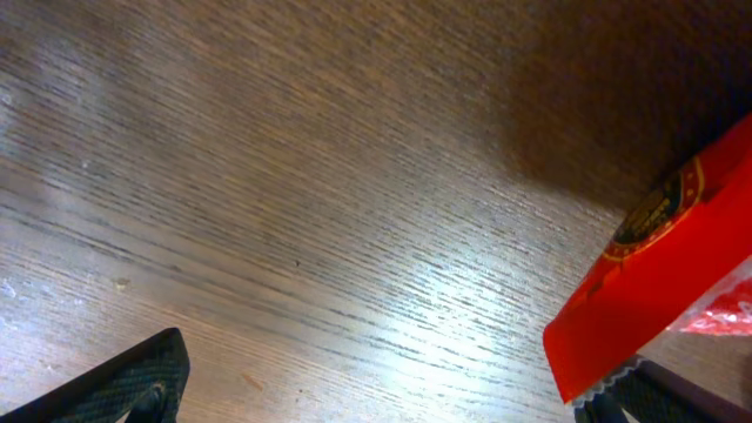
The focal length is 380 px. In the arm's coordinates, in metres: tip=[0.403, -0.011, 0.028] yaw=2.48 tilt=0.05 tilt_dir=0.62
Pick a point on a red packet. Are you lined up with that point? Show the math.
Red packet: at (670, 275)
Spot straight below the gripper: (376, 258)
Gap right in the image ≈ 0.056 m
Gap up in the image ≈ 0.030 m (measured in the arm's xy plane; from this camera angle, the point appears below the landing spot)
Image right, in the arm's axes = (cos(yaw), sin(yaw)) = (cos(2.48), sin(2.48)) = (-0.789, 0.614)
Image up, in the arm's axes = (-sin(yaw), cos(yaw)) = (-0.614, -0.789)
Move = gap right · image right + gap up · image up = 0.056 · (-0.789, 0.614) + 0.030 · (-0.614, -0.789) = (-0.063, 0.011) m
Goal = tip + move = (0.403, -0.011) + (-0.063, 0.011) = (0.340, 0.000) m
Distance to move = √((-0.063)² + 0.011²) = 0.064 m
Lined up (within 0.02 m)? 0.064 ≥ 0.02, so no
